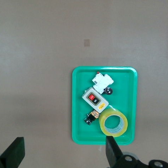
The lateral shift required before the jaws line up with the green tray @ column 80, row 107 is 3.8 cm right.
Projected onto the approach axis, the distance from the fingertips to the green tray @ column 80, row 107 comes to 43.1 cm.
